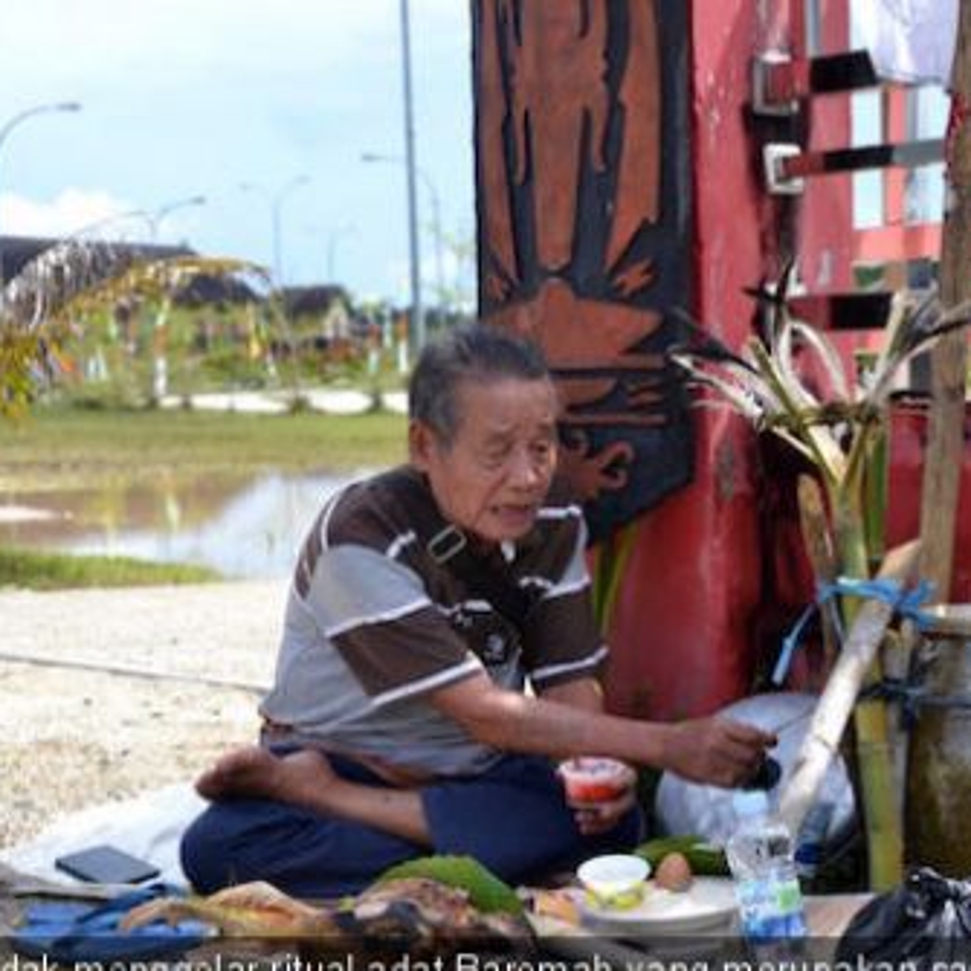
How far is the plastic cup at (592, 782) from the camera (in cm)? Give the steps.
Opposite edges: (562, 785), (636, 776)
Actual span across the view ≈ 14.5 cm
Span in the image = √((636 − 562)² + (785 − 776)²) = 75 px
Focal length ≈ 1630 px
Depth = focal length × actual span / span in the image = 1630 × 14.5 / 75 = 315.1 cm
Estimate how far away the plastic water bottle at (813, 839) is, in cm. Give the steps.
Opposite edges: (815, 803), (807, 885)
Actual span across the view ≈ 17.1 cm
Span in the image = √((815 − 807)² + (885 − 803)²) = 82 px
Depth = focal length × actual span / span in the image = 1630 × 17.1 / 82 = 339.9 cm
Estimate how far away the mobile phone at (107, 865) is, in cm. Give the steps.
Opposite edges: (55, 868), (157, 868)
Actual span across the view ≈ 23.4 cm
Span in the image = 157 − 55 = 102 px
Depth = focal length × actual span / span in the image = 1630 × 23.4 / 102 = 373.9 cm
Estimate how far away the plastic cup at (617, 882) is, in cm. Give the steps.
Opposite edges: (575, 876), (650, 876)
Actual span across the view ≈ 13.1 cm
Span in the image = 650 − 575 = 75 px
Depth = focal length × actual span / span in the image = 1630 × 13.1 / 75 = 284.7 cm
